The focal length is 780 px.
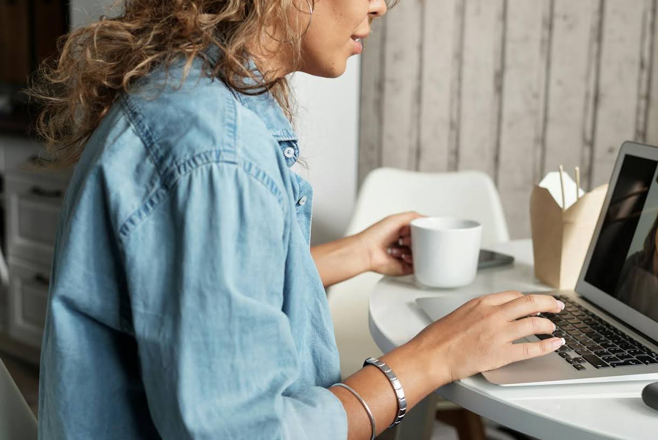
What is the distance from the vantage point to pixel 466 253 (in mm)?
1222

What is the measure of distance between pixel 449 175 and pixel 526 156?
36cm

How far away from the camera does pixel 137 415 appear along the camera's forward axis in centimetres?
73

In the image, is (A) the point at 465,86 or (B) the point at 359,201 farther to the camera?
(A) the point at 465,86

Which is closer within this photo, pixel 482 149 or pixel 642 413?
pixel 642 413

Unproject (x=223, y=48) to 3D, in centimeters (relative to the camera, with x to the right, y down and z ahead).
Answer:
(-10, -16, 75)

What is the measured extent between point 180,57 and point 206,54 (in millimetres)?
26

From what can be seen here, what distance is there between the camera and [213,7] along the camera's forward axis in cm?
81

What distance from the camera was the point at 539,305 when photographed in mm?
880

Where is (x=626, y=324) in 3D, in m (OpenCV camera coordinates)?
(0.39, 0.14, 1.03)

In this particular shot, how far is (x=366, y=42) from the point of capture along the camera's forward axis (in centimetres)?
249

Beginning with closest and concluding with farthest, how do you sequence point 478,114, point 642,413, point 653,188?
point 642,413, point 653,188, point 478,114

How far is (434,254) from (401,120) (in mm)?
1299

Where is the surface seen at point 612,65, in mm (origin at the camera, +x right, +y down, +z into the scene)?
(741, -404, 2045)

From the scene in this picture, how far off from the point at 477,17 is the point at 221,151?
1.79m

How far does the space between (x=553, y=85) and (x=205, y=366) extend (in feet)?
5.79

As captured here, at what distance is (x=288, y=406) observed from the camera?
0.68m

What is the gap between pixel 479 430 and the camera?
1.80m

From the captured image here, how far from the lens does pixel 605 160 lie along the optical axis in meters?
2.09

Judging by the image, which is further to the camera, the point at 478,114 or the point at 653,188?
the point at 478,114

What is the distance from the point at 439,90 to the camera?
2.37m

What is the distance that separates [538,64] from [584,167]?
0.31 meters

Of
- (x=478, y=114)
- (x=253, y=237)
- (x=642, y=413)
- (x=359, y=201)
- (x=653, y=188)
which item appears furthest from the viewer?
(x=478, y=114)
